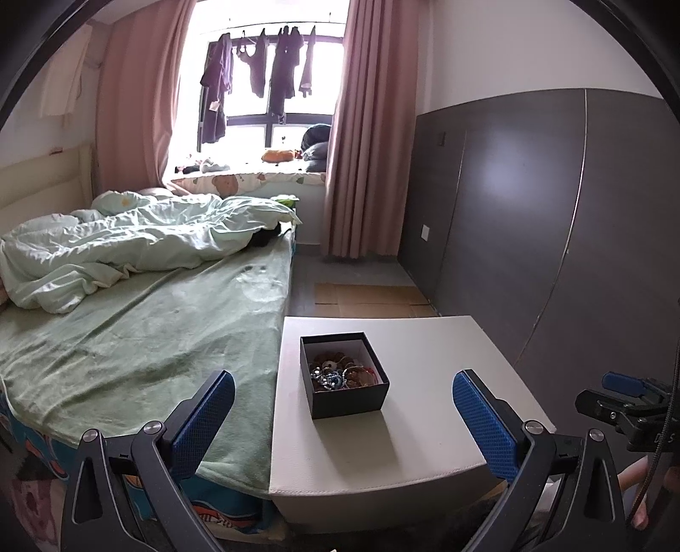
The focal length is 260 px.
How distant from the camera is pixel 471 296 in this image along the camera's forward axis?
1097mm

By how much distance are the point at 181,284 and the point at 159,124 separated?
156.8 centimetres

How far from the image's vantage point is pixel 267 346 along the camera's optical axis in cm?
45.9

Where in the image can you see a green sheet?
(140, 340)

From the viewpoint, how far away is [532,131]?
0.610 meters

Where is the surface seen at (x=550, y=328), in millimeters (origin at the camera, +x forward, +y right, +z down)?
(634, 664, 106)

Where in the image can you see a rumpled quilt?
(128, 242)

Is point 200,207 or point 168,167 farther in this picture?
point 168,167

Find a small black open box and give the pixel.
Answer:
(345,393)

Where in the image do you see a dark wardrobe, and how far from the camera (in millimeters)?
(553, 234), 615 millimeters

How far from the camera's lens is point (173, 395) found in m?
0.317

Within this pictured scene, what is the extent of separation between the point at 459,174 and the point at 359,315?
913 millimetres

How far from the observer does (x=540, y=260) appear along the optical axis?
0.681 meters

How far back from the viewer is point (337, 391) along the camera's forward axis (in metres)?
0.307

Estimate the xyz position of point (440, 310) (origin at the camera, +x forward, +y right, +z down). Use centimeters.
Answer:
(139.4, 55.1, 8.6)

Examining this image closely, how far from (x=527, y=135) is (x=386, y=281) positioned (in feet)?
4.162

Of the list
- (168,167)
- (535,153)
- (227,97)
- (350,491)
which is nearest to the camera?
(350,491)

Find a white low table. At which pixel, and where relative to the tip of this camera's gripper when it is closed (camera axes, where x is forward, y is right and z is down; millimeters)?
(425, 425), offset (195, 119, 150)

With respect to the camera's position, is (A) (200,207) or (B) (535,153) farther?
(A) (200,207)

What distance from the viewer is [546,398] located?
1.985ft

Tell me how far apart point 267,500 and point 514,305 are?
95.2cm

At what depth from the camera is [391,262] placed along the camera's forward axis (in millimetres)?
2044
